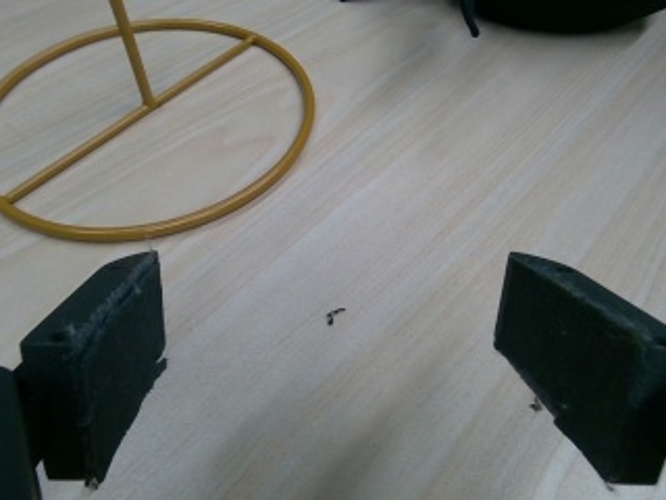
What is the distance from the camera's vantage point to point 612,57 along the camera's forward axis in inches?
9.99

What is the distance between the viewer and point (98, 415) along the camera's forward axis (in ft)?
0.214

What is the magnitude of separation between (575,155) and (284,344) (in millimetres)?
153

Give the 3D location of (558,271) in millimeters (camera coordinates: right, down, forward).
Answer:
(42, 4, 88)

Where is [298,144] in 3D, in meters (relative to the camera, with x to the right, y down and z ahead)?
(-0.015, -0.046, 0.196)

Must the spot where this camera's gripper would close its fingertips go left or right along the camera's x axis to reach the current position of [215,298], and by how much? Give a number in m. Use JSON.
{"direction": "left", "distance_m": 0.040}

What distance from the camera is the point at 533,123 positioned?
21.7 centimetres

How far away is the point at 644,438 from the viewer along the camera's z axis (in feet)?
0.230

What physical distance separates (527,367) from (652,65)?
0.238 metres

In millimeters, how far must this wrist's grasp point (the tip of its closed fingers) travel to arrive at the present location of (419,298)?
54

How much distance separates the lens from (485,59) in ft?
0.811

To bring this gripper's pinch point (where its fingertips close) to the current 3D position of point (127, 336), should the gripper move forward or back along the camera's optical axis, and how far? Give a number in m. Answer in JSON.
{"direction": "back", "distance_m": 0.037}

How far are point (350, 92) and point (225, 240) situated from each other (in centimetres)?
10.6

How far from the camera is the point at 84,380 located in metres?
0.062

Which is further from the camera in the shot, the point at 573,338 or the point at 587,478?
the point at 587,478

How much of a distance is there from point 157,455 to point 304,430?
4.2cm

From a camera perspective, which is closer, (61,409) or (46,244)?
(61,409)

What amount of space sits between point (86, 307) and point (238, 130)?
0.485 ft

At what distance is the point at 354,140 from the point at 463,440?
128 millimetres

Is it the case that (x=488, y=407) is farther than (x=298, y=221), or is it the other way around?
(x=298, y=221)

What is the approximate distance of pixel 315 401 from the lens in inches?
5.26

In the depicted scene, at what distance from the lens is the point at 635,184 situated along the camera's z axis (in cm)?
19.8

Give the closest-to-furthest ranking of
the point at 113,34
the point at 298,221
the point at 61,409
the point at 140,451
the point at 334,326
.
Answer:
the point at 61,409
the point at 140,451
the point at 334,326
the point at 298,221
the point at 113,34

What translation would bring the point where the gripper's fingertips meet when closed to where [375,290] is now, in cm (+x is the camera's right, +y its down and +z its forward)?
(1.5, 0.8, 4.5)

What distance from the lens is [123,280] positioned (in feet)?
0.259

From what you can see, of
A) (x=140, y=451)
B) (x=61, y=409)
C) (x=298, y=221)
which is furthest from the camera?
(x=298, y=221)

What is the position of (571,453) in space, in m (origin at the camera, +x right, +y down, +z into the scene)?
(0.066, 0.056, 0.132)
